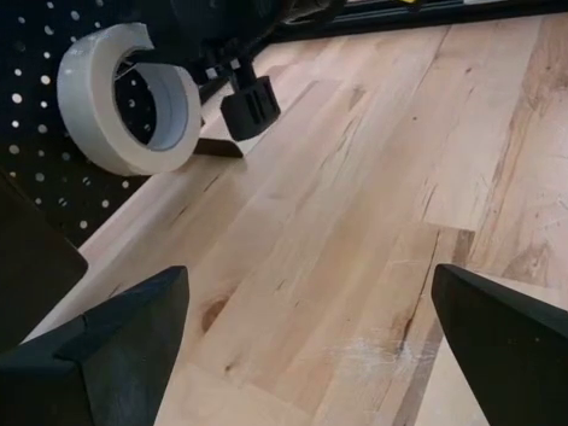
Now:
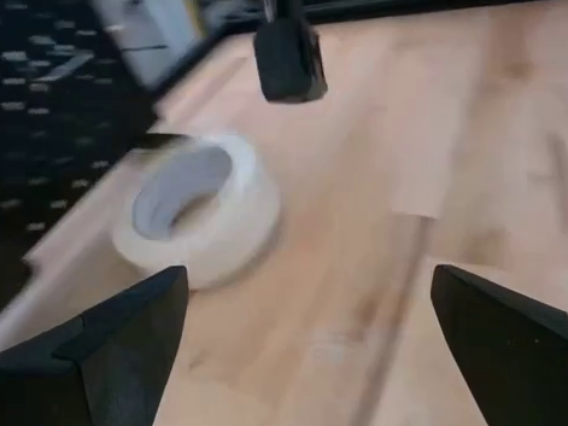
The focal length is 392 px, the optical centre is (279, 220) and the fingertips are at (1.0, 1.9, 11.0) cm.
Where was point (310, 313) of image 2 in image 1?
[345, 322]
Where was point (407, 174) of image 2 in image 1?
[445, 186]
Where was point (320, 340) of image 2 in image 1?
[355, 351]
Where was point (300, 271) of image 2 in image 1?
[334, 280]
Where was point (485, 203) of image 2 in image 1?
[530, 220]
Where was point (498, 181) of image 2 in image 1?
[544, 197]
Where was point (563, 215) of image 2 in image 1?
out of view
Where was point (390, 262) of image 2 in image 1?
[426, 276]
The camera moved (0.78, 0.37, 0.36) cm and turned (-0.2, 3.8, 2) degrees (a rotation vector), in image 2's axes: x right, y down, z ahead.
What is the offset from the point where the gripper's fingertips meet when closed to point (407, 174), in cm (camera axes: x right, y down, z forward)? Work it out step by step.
Match in image 1: (445, 186)
Lens distortion: small
Without the rotation = (445, 186) rotated by (0.2, -3.8, -2) degrees = (414, 180)
Parallax in x = 414 - 407 = 7 px, too small to triangulate
Depth by eye: about 28.0 cm
Right of the camera = (x - centre x) * depth / focal length = (407 - 279) * 28.0 / 392 = 9.1 cm
Down from the camera = (y - centre y) * depth / focal length = (174 - 220) * 28.0 / 392 = -3.3 cm
Offset = (right, down, depth) - fingertips = (9.1, -3.3, 28.0) - (1.0, 1.9, 11.0) = (8.1, -5.2, 17.0) cm
Between the fingers? no
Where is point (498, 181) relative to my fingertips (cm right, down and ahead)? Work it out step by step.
Match in image 1: (544, 197)
Lens distortion: small
Without the rotation = (544, 197) rotated by (0.2, -3.8, -2) degrees = (507, 188)
Parallax in x = 507 - 498 = 9 px, too small to triangulate
Depth by eye: about 25.1 cm
Right of the camera: about 14.2 cm
Down from the camera: about -2.5 cm
Offset = (right, down, depth) - fingertips = (14.2, -2.5, 25.1) - (1.0, 1.9, 11.0) = (13.2, -4.4, 14.1) cm
Between the fingers? no
